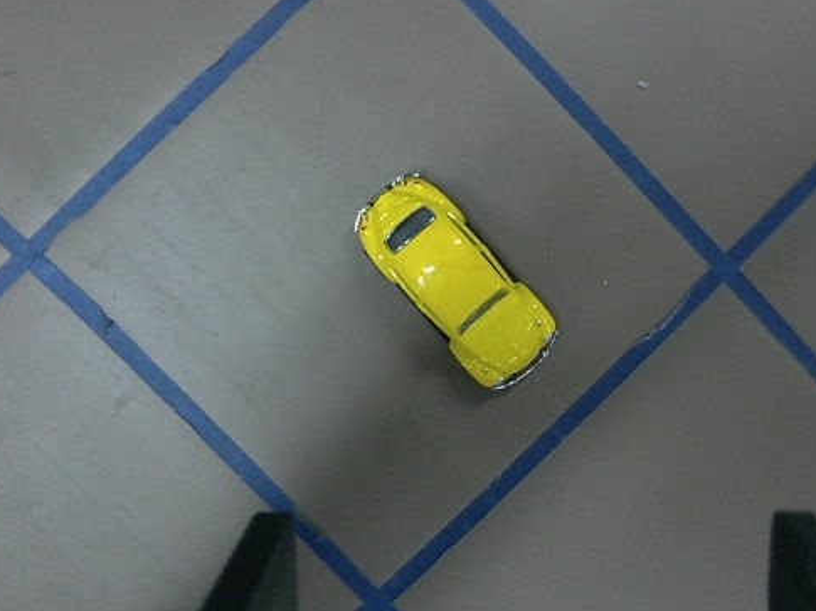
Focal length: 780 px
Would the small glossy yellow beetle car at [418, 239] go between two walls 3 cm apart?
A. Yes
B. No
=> B
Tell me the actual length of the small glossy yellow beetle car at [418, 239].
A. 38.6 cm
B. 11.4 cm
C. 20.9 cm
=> B
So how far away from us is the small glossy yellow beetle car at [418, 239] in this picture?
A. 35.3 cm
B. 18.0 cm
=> A
